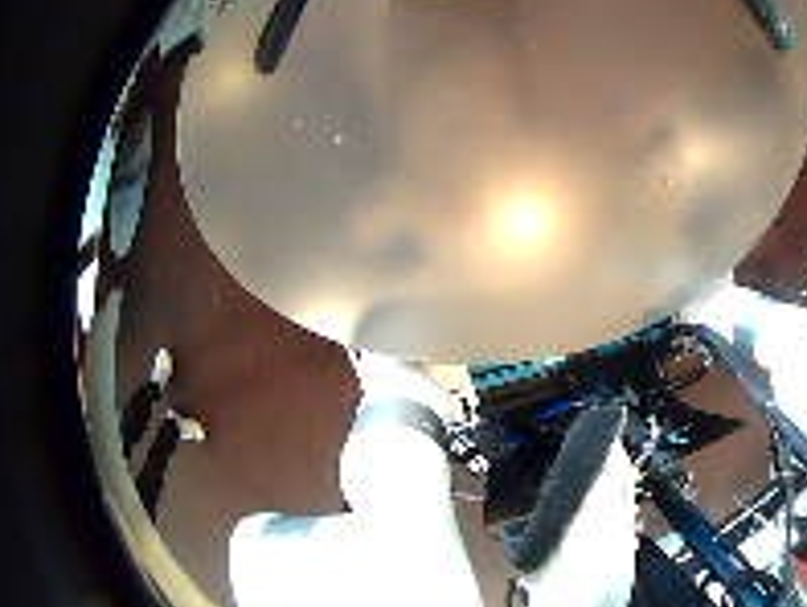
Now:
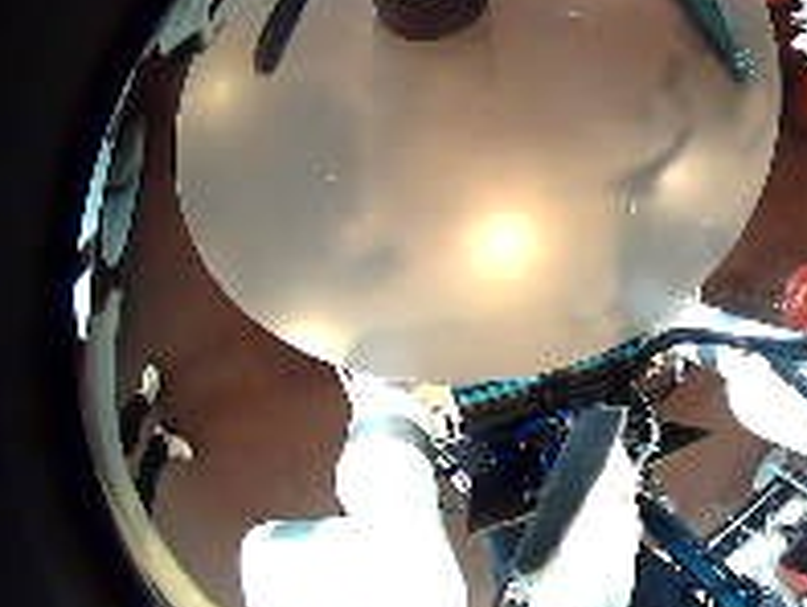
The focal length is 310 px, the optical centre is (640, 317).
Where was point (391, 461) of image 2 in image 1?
[396, 453]
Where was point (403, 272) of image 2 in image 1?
[417, 248]
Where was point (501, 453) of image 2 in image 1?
[521, 436]
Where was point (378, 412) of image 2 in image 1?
[388, 395]
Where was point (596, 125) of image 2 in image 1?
[625, 91]
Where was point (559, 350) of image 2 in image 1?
[582, 331]
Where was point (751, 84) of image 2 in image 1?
[788, 50]
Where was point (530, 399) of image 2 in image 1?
[551, 383]
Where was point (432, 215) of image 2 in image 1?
[447, 186]
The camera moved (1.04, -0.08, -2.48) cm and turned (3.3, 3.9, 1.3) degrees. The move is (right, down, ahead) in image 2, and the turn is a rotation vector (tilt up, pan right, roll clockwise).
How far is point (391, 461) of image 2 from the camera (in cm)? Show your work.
In image 1: (396, 453)
Lens distortion: too large to triangulate
Depth ≈ 19.2 cm
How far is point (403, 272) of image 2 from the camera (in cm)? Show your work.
In image 1: (417, 248)
Lens distortion: too large to triangulate
Depth ≈ 25.6 cm
